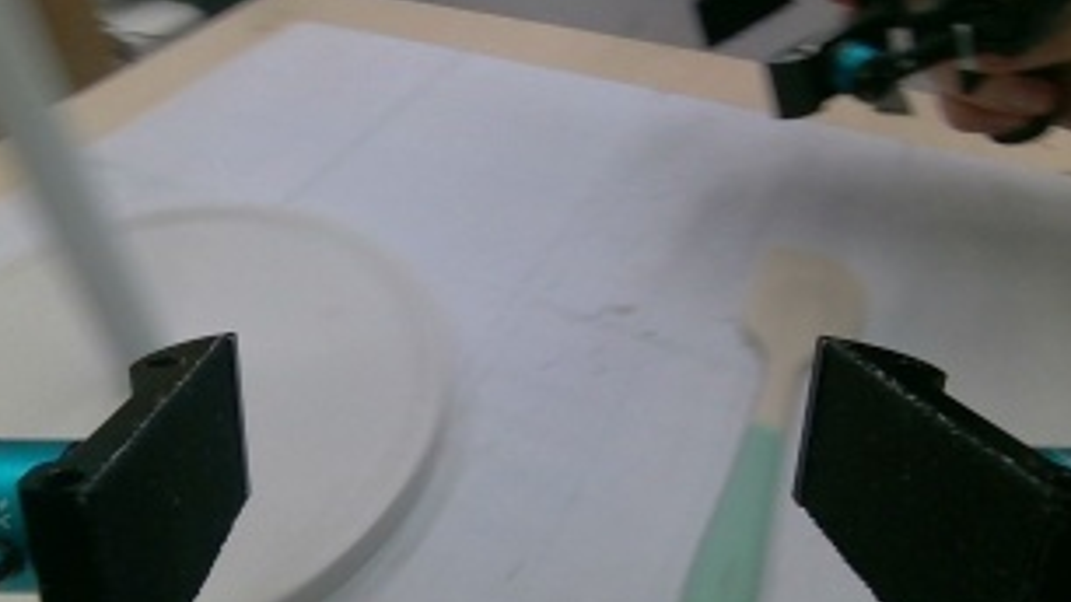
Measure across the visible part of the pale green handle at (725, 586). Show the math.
Actual size: about 2.0 cm
Edge pixels: (687, 576), (757, 595)
Size in pixels = sqrt((757 - 687)^2 + (595 - 576)^2) = 73 px
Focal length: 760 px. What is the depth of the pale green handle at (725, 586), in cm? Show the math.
Distance = focal length * actual size / size in pixels = 760 * 2.0 / 73 = 20.8 cm
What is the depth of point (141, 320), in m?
0.244
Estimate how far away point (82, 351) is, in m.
0.272
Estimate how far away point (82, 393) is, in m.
0.258
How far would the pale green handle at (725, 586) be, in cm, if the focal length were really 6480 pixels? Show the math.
Distance = focal length * actual size / size in pixels = 6480 * 2.0 / 73 = 177.5 cm
